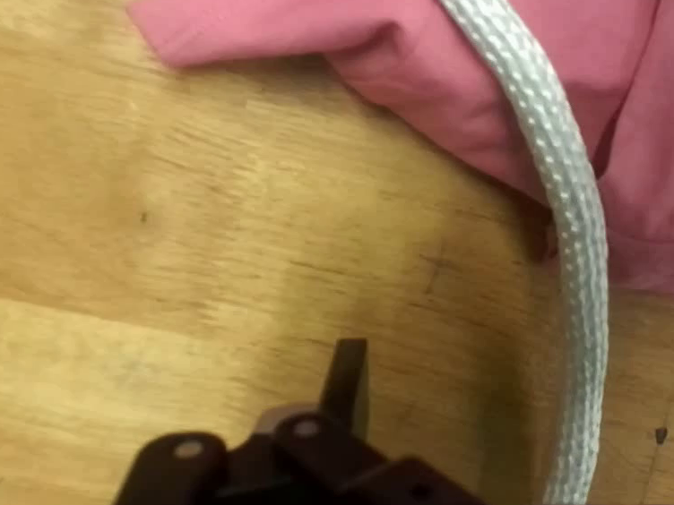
whether the spot at pixel <352, 45> is farther from the viewer than the spot at pixel <299, 311>
a) No b) Yes
a
whether the spot at pixel <522, 87> is farther from the viewer than the spot at pixel <208, 202>
a) No b) Yes
a
whether the spot at pixel <576, 4> is farther from the viewer than the spot at pixel <380, 148>
a) Yes b) No
b
what depth is the spot at pixel <164, 177> at
a) 0.13 m b) 0.21 m c) 0.06 m d) 0.09 m
b
Determine the distance from the spot at pixel <576, 4> to the spot at pixel <380, 148>.
a) 0.07 m b) 0.05 m
a
Could you tell me how far apart the spot at pixel <522, 87> and the spot at pixel <299, 311> really are?
a) 0.05 m b) 0.10 m
b
How long would a straight line from the spot at pixel <164, 177> to the spot at pixel <352, 45> be?
a) 0.14 m b) 0.07 m
b
